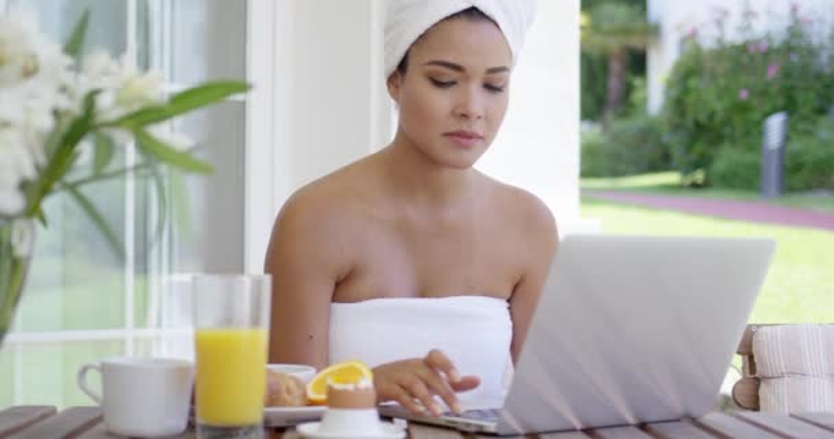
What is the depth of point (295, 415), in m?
1.847
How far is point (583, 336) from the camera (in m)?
1.825
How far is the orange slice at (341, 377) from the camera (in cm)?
185.1
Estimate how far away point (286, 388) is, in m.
1.869
